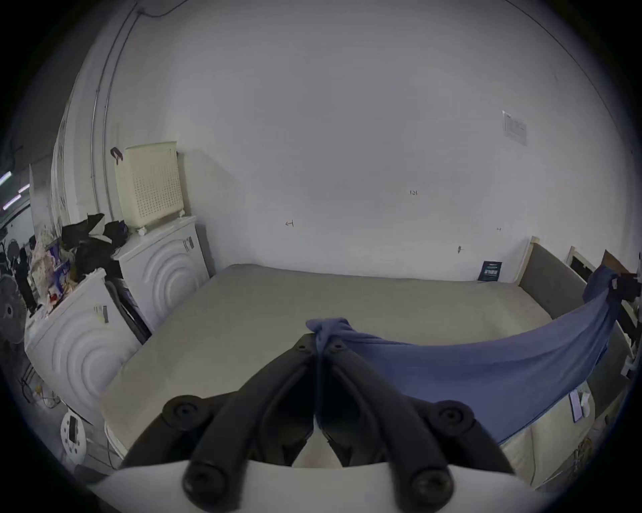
How far does pixel (438, 210) lie from the point of view of this shot? Tell me briefly.

Somewhere near 842 millimeters.

How far does pixel (438, 210) sit from pixel (349, 122)? Tell me briefly.

Somewhere around 620 millimeters.

distance from camera to pixel (406, 317)? Tell me briefly.

About 727 millimeters.

camera to pixel (215, 371) distance pls
Tell me briefly.

Roughly 489 millimeters.

Depth estimate for pixel (349, 122), please. Answer in a sentence.

It's roughly 735 millimeters from the lens.

